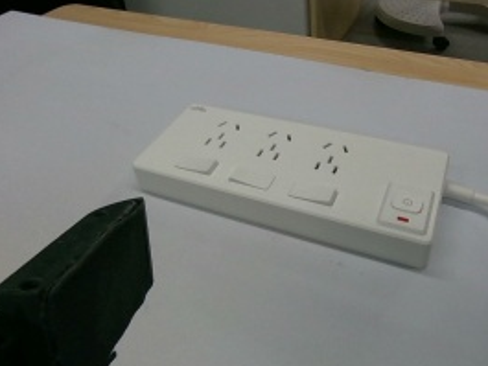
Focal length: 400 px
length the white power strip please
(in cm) ~20.8 centimetres.
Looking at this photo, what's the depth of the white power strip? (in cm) ~25.8 centimetres.
